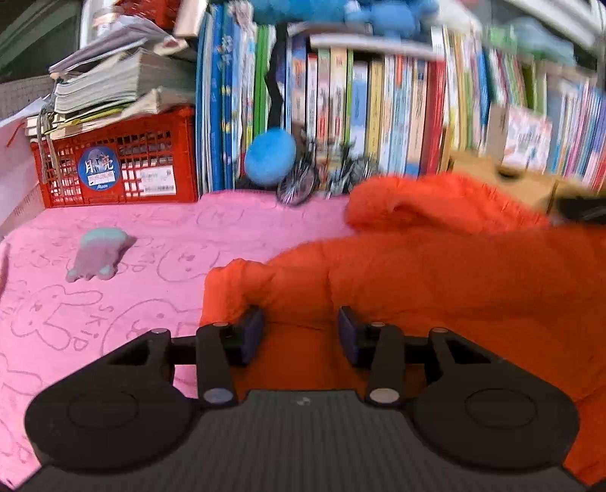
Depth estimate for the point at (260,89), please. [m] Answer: 0.334 m
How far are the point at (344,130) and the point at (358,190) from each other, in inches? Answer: 5.7 in
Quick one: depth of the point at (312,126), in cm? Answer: 37.6 cm
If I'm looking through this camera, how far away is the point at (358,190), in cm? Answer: 29.2 cm
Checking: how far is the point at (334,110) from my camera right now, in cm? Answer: 37.1 cm
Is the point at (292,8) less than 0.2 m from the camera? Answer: no
